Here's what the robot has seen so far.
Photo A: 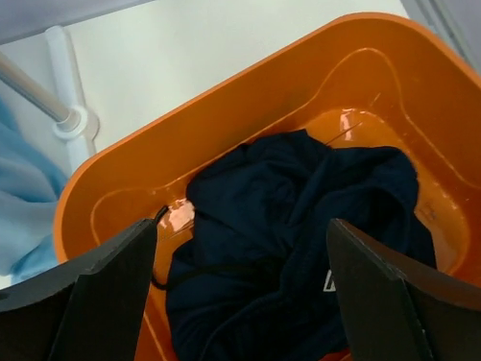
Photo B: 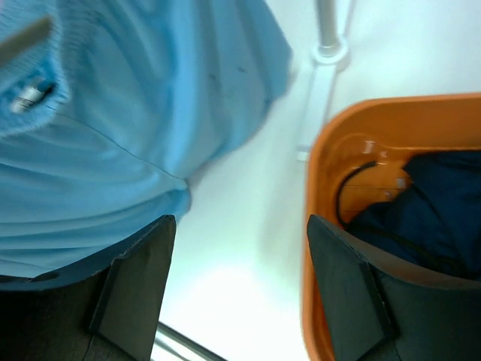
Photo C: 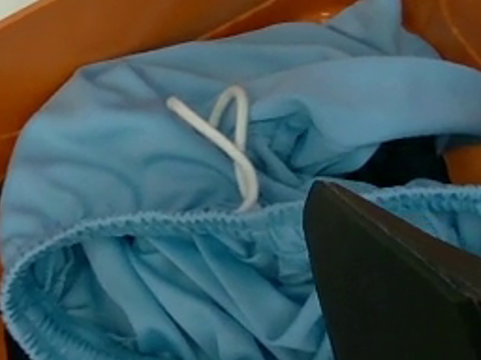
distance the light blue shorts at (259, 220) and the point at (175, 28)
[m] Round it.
0.17 m

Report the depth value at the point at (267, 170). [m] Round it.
0.39 m

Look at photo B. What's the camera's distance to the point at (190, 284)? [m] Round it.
0.46 m

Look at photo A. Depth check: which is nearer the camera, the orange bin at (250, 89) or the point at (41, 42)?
the orange bin at (250, 89)

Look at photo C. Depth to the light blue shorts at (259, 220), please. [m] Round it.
0.35 m

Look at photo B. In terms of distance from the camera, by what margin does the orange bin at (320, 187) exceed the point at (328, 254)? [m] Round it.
0.19 m

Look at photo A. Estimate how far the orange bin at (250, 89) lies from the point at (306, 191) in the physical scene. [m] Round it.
0.11 m

